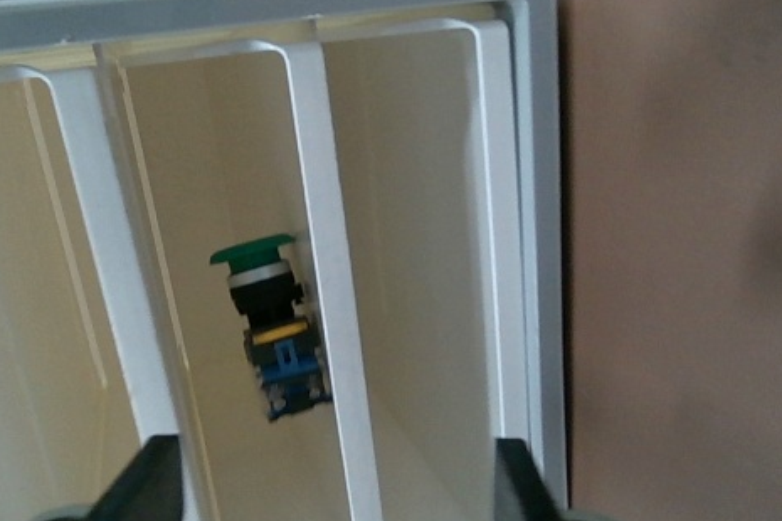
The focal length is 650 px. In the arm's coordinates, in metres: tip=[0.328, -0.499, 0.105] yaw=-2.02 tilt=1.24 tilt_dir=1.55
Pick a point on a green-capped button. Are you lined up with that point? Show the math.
Green-capped button: at (273, 316)
Going straight down, the gripper lands at: (688, 372)
Gap right in the image ≈ -0.123 m
Gap up in the image ≈ -0.032 m (measured parallel to the ground, though from here the point appears above the landing spot)
Image right, in the arm's axes = (cos(yaw), sin(yaw)) = (cos(-2.02), sin(-2.02)) = (-0.434, -0.901)
Image up, in the arm's axes = (-sin(yaw), cos(yaw)) = (0.901, -0.434)
Move = gap right × image right + gap up × image up = -0.123 × (-0.434, -0.901) + (-0.032) × (0.901, -0.434) = (0.025, 0.125) m
New position = tip + move = (0.328, -0.499) + (0.025, 0.125) = (0.353, -0.374) m
Length of the move = √(0.025² + 0.125²) = 0.127 m
Lined up (within 0.02 m)? 0.127 ≥ 0.02, so no
